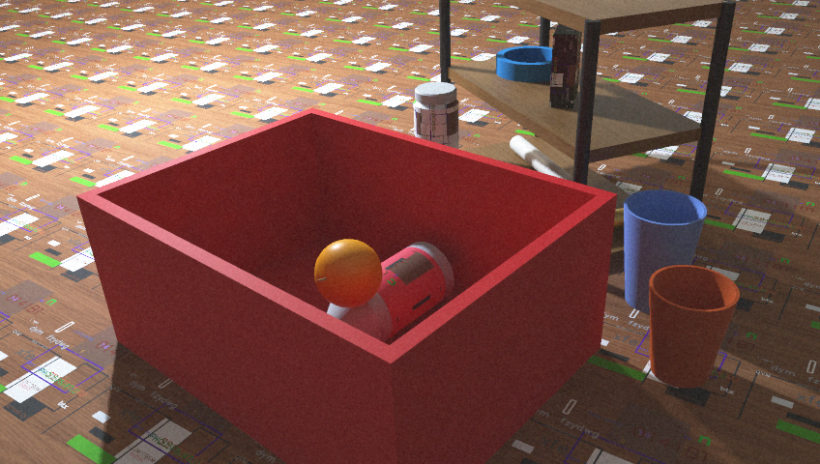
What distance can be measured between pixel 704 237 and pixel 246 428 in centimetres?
60.3

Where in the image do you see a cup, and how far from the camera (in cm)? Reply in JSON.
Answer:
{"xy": [657, 238], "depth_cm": 72.9}

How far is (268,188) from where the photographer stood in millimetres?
856

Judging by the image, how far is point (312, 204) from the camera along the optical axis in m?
0.920

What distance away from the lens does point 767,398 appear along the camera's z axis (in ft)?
2.175

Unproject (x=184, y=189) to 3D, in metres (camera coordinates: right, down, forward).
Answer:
(-0.235, -0.044, 0.769)

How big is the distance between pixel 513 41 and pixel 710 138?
1.014 metres

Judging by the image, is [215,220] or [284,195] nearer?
[215,220]

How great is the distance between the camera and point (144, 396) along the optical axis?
697 millimetres

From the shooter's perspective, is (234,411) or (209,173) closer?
(234,411)

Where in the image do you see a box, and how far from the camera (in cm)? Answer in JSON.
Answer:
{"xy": [565, 67], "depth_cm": 88.0}

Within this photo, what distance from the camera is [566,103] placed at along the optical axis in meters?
0.901

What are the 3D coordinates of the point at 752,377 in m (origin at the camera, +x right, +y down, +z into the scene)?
(0.320, 0.136, 0.689)

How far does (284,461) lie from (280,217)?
1.126ft

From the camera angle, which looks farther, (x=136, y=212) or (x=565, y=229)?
(x=136, y=212)

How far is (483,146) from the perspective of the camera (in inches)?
45.92

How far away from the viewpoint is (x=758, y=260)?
0.868 metres

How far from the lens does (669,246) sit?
2.396 ft

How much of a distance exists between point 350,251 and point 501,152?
1.762ft
